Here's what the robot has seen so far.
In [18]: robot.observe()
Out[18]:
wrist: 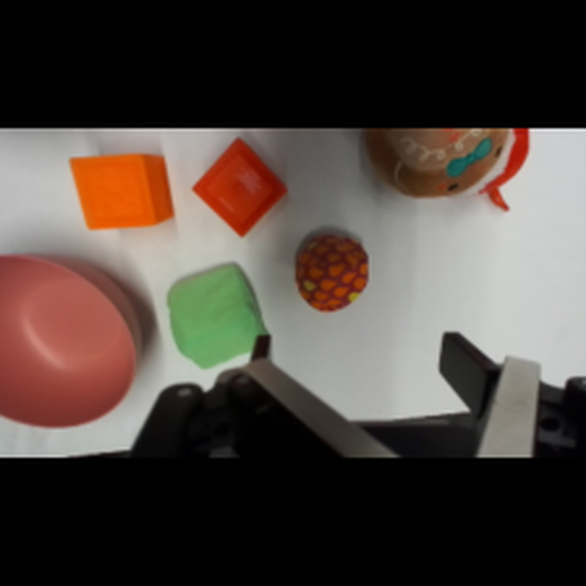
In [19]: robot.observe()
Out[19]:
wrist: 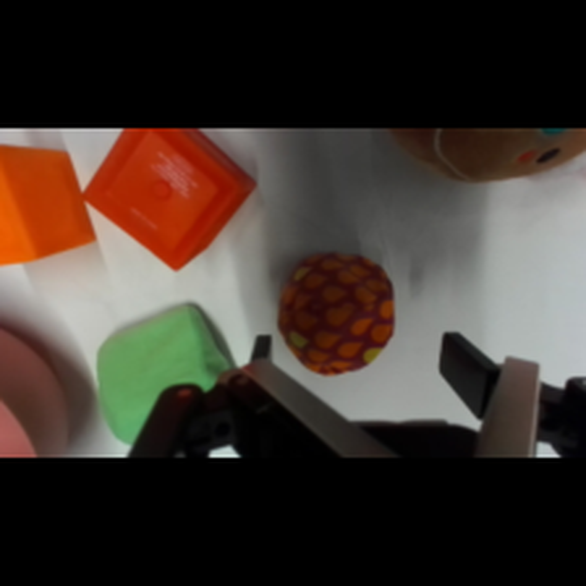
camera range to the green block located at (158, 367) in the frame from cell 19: 19.6 centimeters
